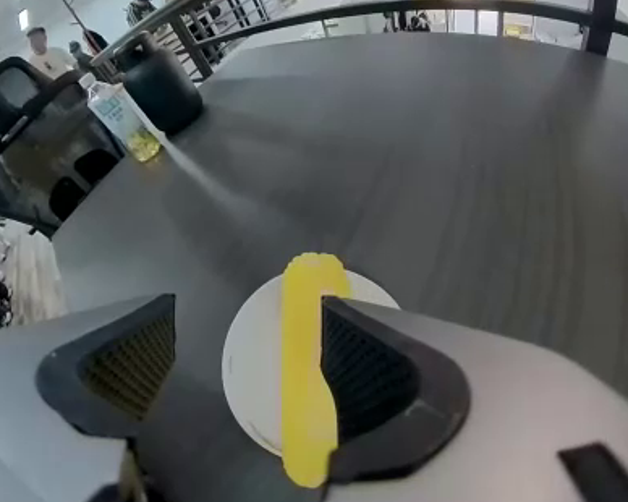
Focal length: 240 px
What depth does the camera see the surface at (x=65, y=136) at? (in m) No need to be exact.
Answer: I'd say 0.44 m.
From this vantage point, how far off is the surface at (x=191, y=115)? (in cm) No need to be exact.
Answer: Its depth is about 43 cm.
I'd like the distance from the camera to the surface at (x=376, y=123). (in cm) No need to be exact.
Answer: Somewhere near 31 cm.
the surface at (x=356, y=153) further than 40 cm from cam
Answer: No.
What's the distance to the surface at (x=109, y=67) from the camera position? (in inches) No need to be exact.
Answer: It's about 46 in away.
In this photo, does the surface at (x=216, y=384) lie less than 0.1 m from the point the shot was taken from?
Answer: No.
